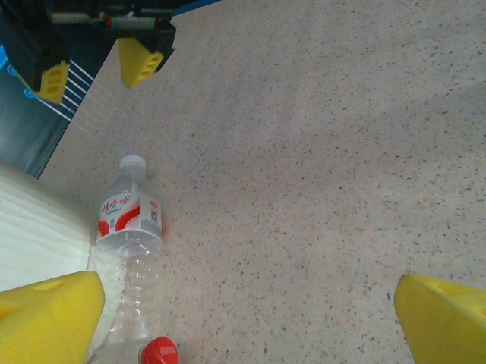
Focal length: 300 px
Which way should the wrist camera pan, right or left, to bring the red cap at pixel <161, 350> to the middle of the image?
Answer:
Left
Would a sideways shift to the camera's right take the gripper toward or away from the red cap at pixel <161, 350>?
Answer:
Away from
